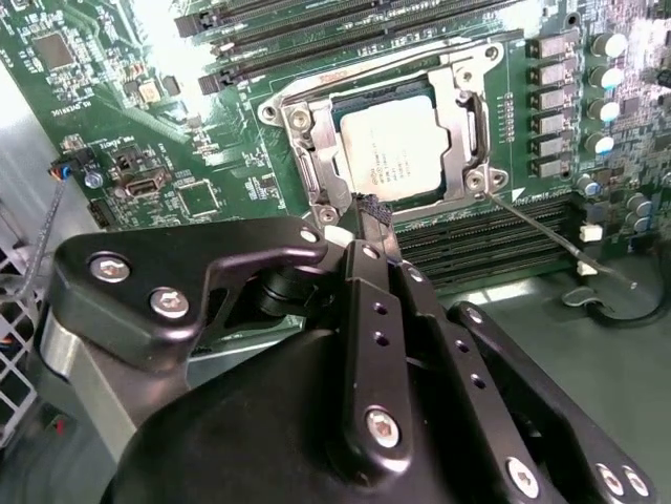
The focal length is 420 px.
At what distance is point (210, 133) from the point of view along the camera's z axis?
7.08 inches

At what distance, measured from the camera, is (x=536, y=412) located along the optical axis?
0.095 metres

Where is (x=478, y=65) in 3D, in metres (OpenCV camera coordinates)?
(0.058, -0.074, 0.166)

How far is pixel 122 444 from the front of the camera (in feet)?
0.207

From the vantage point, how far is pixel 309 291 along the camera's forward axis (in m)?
0.112

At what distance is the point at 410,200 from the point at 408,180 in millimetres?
15

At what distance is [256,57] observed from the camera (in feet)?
0.531

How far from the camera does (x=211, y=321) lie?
0.310ft

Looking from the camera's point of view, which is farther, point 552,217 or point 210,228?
point 552,217

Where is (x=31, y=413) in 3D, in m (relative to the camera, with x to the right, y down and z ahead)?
(-0.155, 0.084, 0.210)

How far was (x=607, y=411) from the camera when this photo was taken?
0.163m

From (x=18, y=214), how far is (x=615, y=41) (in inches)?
11.18

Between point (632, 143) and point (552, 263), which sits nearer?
point (632, 143)

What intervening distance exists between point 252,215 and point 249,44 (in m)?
0.076

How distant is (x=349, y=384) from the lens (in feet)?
0.226

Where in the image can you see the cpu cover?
(463, 110)

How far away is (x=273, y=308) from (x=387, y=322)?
0.033 metres

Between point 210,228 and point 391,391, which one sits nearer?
point 391,391
